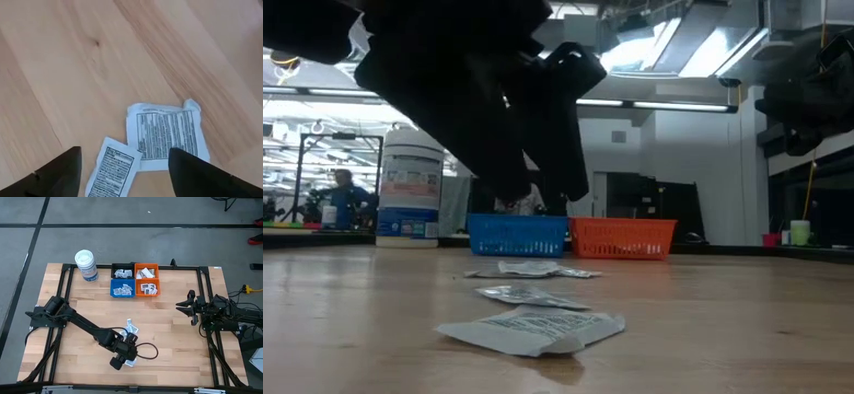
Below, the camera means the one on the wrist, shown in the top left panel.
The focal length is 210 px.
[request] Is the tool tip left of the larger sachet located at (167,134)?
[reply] yes
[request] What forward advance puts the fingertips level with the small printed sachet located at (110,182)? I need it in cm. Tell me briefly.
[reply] Still 3.4 cm.
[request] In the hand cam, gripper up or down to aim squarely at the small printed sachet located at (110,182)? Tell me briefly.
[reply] Needs to go down.
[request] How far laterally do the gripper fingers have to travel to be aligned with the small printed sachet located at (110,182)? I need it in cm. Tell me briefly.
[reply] Around 0.8 cm left.
